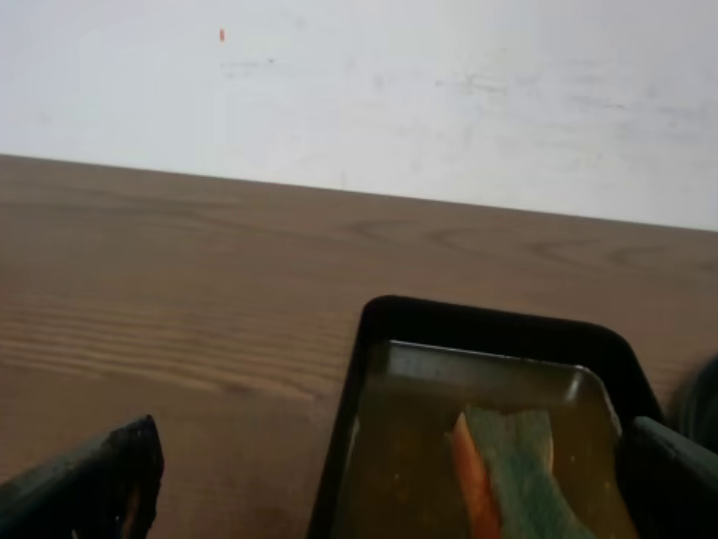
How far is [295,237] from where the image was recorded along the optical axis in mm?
494

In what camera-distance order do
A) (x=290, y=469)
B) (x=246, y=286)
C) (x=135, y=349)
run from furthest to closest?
(x=246, y=286), (x=135, y=349), (x=290, y=469)

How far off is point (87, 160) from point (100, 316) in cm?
32.2

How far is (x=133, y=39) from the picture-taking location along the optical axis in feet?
1.726

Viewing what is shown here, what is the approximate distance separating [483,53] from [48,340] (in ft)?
1.532

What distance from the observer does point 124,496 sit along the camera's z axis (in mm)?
86

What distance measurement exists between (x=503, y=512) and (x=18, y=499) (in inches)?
8.31

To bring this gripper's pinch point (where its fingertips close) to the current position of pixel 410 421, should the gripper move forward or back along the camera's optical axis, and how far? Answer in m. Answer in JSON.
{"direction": "forward", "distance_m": 0.206}

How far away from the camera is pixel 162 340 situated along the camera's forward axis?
0.354 metres

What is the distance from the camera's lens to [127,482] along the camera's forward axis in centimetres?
8.7

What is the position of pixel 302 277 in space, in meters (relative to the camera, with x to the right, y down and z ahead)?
(-0.048, 0.007, 0.432)

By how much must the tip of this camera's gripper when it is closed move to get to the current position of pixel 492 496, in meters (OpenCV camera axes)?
(0.060, 0.077, 0.139)

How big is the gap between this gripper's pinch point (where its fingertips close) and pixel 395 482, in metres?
0.188

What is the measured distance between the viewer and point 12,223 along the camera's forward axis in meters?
0.480

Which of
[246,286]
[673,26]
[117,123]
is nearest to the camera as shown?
[246,286]

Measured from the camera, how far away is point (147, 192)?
21.95 inches

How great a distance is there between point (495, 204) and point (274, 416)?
0.399 metres

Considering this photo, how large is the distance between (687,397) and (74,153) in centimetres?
67.7

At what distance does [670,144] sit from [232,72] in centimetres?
50.2

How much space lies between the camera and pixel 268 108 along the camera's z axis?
54.6 cm

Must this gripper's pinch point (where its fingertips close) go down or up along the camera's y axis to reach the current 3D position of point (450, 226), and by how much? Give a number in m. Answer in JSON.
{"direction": "up", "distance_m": 0.082}

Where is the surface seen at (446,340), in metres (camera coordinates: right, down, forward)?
(0.064, 0.052, 0.352)

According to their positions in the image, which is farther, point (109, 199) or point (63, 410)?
point (109, 199)

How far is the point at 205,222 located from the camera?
50.6 cm

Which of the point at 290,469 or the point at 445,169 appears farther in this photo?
the point at 445,169

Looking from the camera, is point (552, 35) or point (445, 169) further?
point (445, 169)

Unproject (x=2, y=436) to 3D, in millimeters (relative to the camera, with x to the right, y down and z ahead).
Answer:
(-198, 93, 281)
